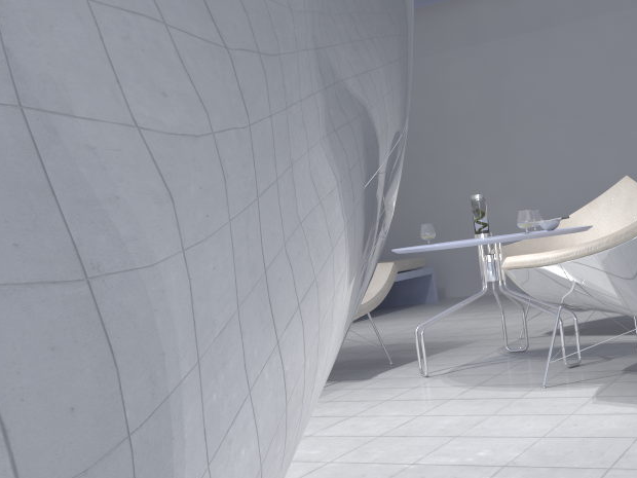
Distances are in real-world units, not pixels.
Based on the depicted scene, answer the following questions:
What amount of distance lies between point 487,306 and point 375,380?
304cm

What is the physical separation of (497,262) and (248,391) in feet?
11.4

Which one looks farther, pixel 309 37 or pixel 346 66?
pixel 346 66

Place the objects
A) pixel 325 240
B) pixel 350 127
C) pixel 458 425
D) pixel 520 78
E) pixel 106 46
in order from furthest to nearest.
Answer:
1. pixel 520 78
2. pixel 458 425
3. pixel 325 240
4. pixel 350 127
5. pixel 106 46

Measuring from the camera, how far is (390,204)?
1.51ft

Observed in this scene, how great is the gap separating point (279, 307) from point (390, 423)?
2.60m

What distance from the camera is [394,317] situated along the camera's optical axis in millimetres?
6764

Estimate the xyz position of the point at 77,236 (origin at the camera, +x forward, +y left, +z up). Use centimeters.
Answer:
(23, 6, 0)

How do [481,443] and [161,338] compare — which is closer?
[161,338]

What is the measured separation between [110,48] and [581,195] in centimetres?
755

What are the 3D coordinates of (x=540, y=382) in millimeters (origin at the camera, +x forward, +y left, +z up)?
(3264, -800, -518)

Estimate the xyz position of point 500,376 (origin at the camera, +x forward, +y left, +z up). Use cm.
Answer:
(350, -70, -53)

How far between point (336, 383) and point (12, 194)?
368 cm

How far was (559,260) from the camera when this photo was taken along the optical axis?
2.93 m

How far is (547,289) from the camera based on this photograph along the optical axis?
122 inches

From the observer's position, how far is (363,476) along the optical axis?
226cm

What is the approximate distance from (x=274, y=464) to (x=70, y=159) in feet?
0.92

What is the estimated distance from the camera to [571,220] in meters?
4.86

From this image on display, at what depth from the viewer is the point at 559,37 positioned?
746 centimetres

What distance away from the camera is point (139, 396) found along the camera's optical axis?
0.29 meters

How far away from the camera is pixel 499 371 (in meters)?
3.63

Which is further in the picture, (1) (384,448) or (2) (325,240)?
(1) (384,448)

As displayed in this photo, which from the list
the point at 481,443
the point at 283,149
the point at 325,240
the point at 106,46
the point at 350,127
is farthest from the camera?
the point at 481,443
